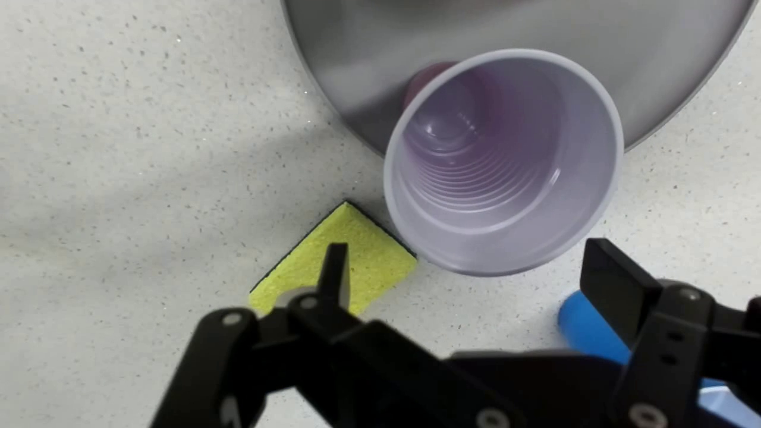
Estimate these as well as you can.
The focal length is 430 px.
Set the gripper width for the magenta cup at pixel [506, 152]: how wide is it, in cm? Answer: 9.0
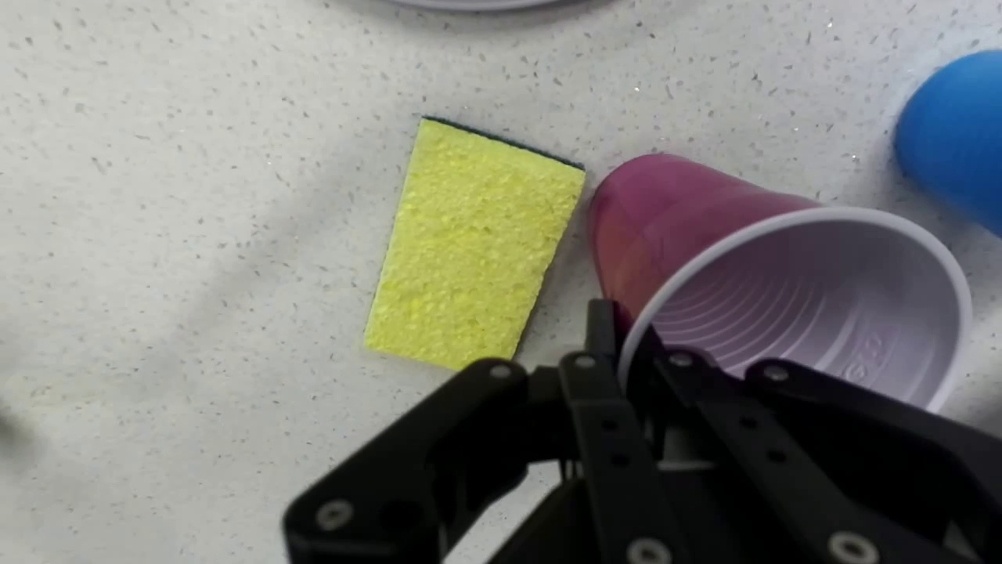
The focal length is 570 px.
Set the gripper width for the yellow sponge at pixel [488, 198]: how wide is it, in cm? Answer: 6.6
